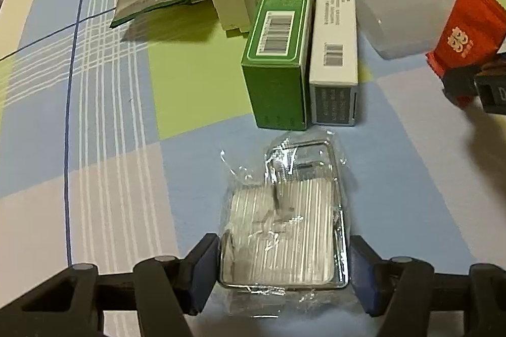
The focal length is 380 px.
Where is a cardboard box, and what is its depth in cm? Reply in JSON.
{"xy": [277, 47], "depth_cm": 19.2}
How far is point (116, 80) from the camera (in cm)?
27.0
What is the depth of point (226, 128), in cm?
23.8
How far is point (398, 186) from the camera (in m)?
0.209
